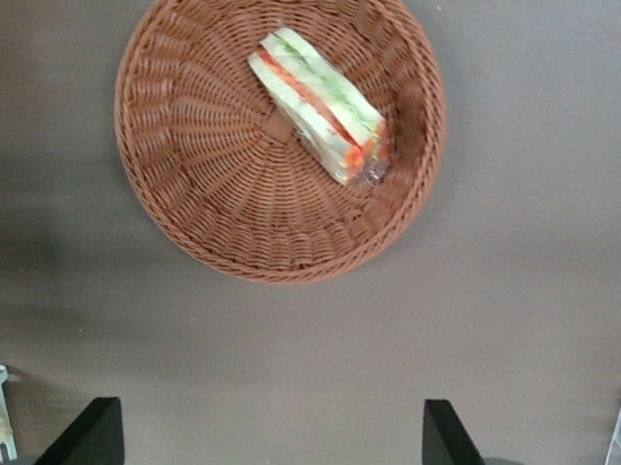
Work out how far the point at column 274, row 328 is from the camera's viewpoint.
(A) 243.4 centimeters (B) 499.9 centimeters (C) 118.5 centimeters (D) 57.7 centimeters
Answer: (D)
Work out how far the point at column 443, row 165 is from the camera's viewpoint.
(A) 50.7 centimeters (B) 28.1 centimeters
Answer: (A)
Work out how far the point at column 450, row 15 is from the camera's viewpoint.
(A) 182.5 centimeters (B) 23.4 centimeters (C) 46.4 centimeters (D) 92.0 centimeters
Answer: (C)
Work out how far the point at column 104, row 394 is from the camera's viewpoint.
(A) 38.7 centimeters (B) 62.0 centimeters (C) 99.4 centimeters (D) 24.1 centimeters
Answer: (B)
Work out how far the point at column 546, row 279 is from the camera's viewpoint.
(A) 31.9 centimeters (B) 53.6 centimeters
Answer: (B)
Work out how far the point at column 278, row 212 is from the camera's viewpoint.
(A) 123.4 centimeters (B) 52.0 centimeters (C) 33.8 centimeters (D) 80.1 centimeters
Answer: (B)
